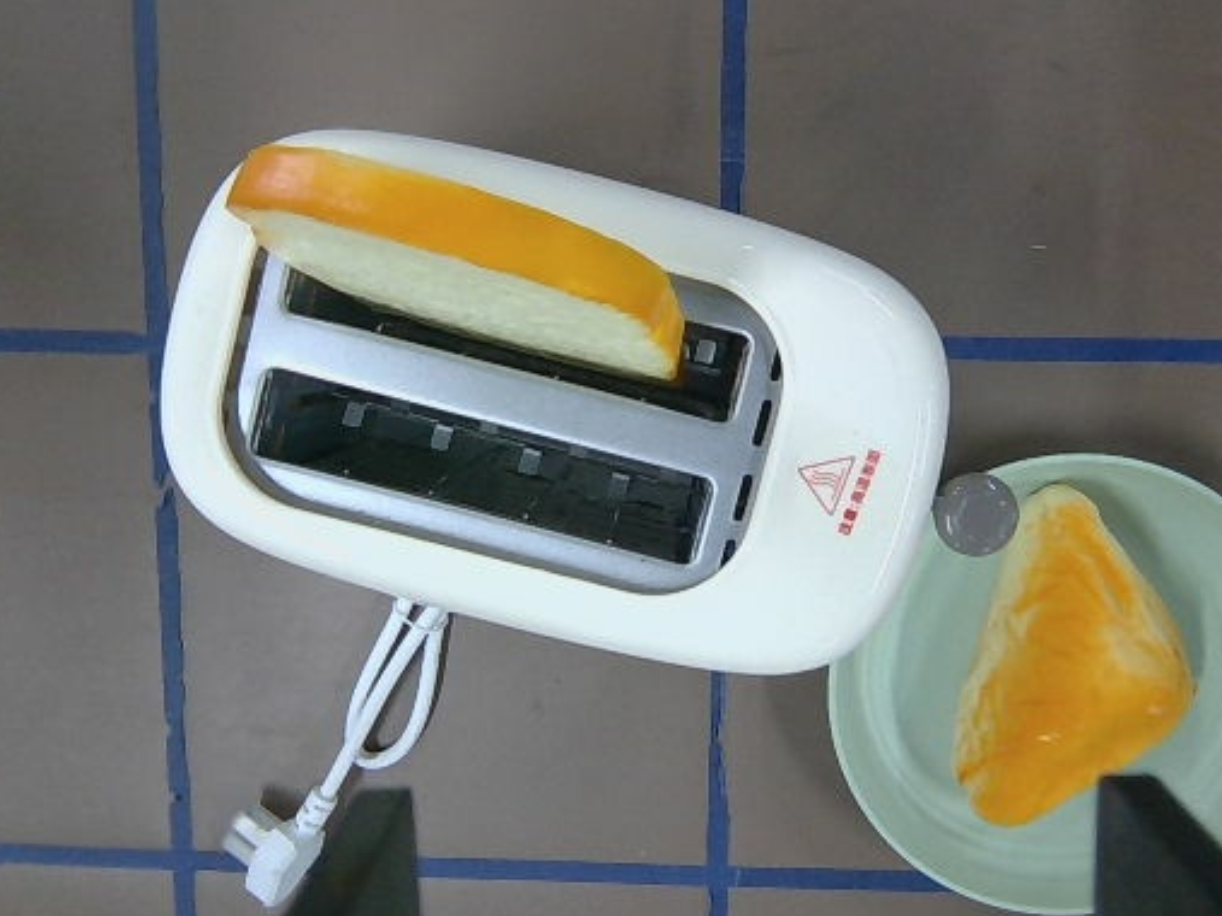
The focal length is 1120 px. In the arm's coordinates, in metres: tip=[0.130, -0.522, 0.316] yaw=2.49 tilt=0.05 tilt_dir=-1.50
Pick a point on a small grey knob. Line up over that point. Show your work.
Small grey knob: at (974, 507)
Where the gripper would land: (728, 566)
Error right in the image ~ 0.073 m
Error up in the image ~ 0.012 m
Image right, in the arm's axes = (cos(yaw), sin(yaw)) = (cos(2.49), sin(2.49)) = (-0.795, 0.606)
Image up, in the arm's axes = (-sin(yaw), cos(yaw)) = (-0.606, -0.795)
Move = error right * image right + error up * image up = 0.073 * (-0.795, 0.606) + 0.012 * (-0.606, -0.795) = (-0.065, 0.035) m
Target = tip + move = (0.130, -0.522) + (-0.065, 0.035) = (0.065, -0.487) m
Distance to move = sqrt((-0.065)**2 + 0.035**2) = 0.074 m
Lined up to begin with (within 0.02 m)? 0.074 >= 0.02, so no
